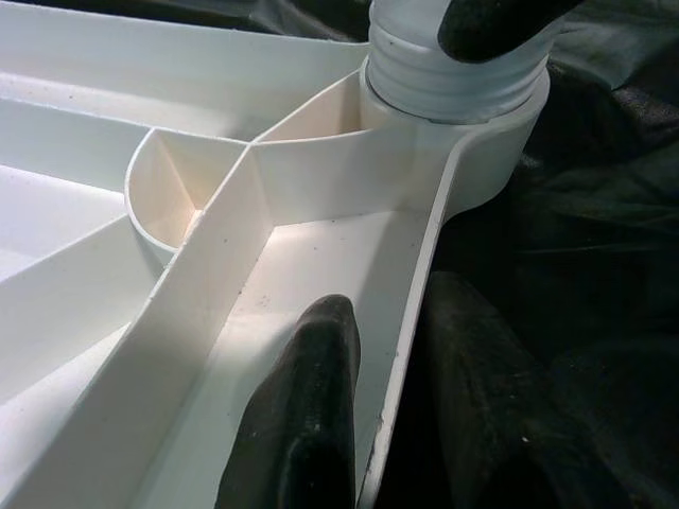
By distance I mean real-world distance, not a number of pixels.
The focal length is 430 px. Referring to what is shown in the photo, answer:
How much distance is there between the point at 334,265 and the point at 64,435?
0.297 ft

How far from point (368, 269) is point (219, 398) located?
6.2 centimetres

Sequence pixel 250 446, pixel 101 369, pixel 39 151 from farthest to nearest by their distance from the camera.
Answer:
pixel 39 151 > pixel 101 369 > pixel 250 446

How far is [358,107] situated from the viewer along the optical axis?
0.543 feet

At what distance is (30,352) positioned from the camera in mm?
126

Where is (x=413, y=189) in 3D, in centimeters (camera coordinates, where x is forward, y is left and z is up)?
(15.2, -2.5, 2.4)

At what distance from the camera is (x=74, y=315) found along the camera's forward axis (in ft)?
0.44

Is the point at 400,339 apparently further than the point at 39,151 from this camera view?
No

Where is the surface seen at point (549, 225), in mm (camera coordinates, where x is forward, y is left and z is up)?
(153, -74, 12)

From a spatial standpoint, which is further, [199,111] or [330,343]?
[199,111]

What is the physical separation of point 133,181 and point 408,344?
11.2 centimetres

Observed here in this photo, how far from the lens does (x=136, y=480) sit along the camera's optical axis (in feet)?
0.36

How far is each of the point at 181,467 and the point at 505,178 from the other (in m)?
0.14

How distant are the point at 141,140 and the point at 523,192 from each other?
0.15m

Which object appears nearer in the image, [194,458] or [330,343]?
[330,343]

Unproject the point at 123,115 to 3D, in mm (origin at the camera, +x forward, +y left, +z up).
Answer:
(223, 114, 75)

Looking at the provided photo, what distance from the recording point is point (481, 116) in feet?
0.42

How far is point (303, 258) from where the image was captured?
15.7 cm

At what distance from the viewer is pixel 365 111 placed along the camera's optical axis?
0.15 metres

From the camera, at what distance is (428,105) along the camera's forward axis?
5.01 inches

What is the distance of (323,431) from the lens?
5.8cm

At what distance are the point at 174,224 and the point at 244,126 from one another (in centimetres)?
7.2

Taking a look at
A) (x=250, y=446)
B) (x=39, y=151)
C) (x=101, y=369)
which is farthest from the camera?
(x=39, y=151)
